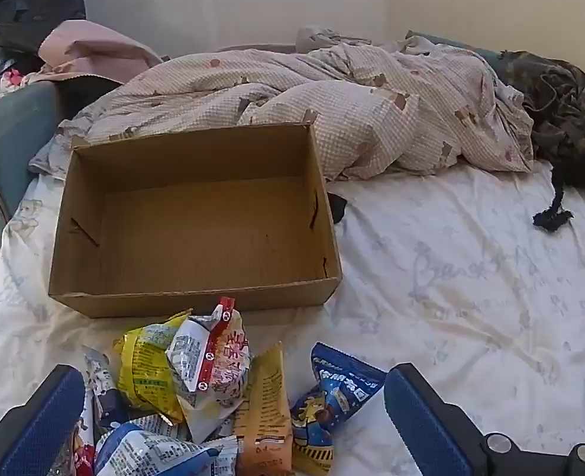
**Question:** Camera-to-crumpled quilt at <338, 107> range in millimetres?
**Answer:** 586

**Question:** At what distance from the camera does the blue-and-white bag at <143, 468> appear in millimetres?
**Answer:** 180

**Question:** Depth to the empty open cardboard box at <196, 225>, please. Give it in millimetres.
**Answer:** 439

**Question:** For the white bear-print sheet at <456, 296> and the yellow bag at <146, 367>, which is farther from the camera?
**Answer:** white bear-print sheet

**Question:** Tell me how far into the scene the orange packet at <267, 415> sits, measured from the camera. Give it in millimetres.
**Answer:** 253

**Question:** 440 millimeters: is the blue packet at <335, 403> farther than that from the camera? Answer yes or no.
**Answer:** no

**Question:** farther from camera: the surface at <119, 48> or the surface at <108, 111>?
**Answer:** surface at <119, 48>

